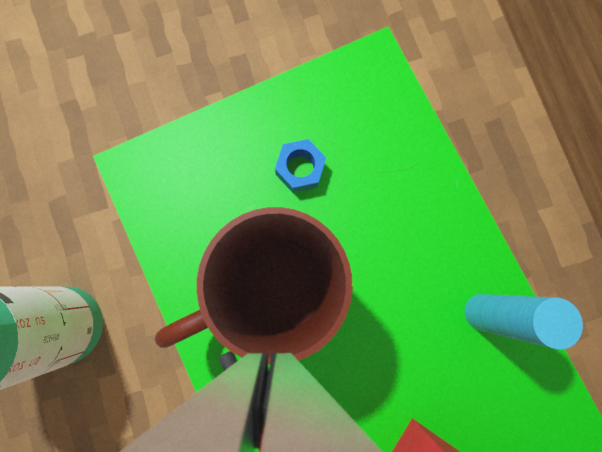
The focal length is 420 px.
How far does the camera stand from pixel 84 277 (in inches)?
11.61

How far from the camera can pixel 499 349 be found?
0.971 ft

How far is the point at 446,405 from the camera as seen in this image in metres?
0.29

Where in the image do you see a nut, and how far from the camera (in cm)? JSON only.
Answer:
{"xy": [303, 152], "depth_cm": 30.0}

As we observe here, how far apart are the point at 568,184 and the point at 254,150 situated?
0.24 meters

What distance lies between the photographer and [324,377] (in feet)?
0.95

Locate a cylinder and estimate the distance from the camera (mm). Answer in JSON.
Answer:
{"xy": [526, 318], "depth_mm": 222}

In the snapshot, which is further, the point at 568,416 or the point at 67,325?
the point at 568,416

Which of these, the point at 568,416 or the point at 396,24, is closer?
the point at 568,416

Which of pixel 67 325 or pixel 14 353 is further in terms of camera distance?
pixel 67 325

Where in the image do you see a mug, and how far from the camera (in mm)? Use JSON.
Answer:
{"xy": [269, 286], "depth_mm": 293}

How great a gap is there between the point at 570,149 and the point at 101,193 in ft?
2.10

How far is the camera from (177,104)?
315mm

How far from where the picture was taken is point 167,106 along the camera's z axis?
0.31m

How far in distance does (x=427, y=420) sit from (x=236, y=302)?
0.507 feet

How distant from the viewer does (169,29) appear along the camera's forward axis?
323mm

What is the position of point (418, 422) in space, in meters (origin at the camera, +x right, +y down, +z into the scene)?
(0.080, 0.134, 0.286)

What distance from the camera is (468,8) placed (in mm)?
333

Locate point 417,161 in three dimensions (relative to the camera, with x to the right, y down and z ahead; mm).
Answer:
(87, -48, 313)

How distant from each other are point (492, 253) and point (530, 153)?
0.277 feet
